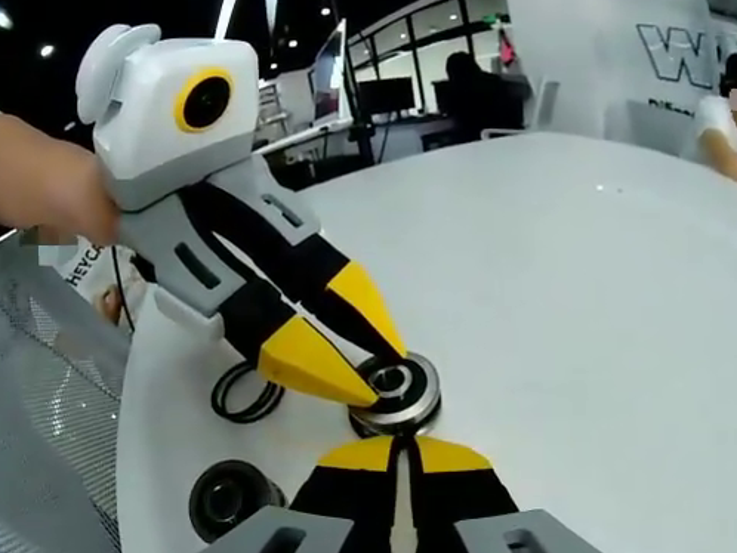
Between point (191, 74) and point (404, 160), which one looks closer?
point (191, 74)

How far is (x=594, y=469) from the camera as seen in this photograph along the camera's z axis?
81mm

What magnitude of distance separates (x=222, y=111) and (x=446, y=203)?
312 mm

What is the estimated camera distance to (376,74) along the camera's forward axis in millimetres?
3940

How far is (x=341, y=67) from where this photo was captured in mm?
563

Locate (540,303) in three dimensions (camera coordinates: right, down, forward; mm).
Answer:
(107, 17, 174)

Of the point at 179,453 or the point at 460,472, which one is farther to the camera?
the point at 179,453

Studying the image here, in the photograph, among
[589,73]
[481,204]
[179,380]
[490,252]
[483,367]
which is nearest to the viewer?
[483,367]

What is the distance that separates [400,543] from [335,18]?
877 millimetres

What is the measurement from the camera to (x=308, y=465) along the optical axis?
117mm

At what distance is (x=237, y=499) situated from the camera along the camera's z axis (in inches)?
3.45

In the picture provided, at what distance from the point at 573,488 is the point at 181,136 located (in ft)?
0.621

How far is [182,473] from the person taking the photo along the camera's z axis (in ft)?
0.382

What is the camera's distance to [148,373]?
194mm

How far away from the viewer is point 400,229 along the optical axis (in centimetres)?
31.6

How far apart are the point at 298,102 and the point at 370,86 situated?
257.0 cm

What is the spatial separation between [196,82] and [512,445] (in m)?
0.179

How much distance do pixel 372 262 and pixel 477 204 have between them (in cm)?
16.1

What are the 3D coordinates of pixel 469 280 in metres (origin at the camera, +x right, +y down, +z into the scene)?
(0.071, 0.003, 0.213)

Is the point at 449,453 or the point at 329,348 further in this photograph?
the point at 329,348

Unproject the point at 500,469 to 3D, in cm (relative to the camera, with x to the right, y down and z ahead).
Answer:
(4.9, 7.5, 9.6)

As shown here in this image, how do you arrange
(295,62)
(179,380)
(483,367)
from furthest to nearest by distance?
(295,62)
(179,380)
(483,367)

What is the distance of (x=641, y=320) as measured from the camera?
135 mm
